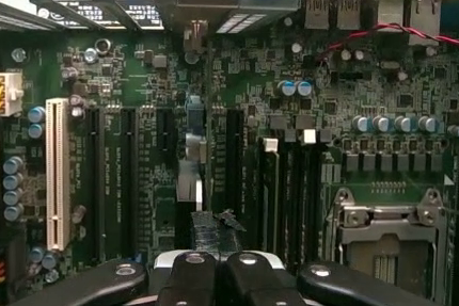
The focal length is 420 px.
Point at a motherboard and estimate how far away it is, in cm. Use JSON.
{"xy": [319, 148], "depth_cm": 24.4}
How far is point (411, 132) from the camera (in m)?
0.252
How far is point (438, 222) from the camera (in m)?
0.254
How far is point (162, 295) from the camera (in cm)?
8.8
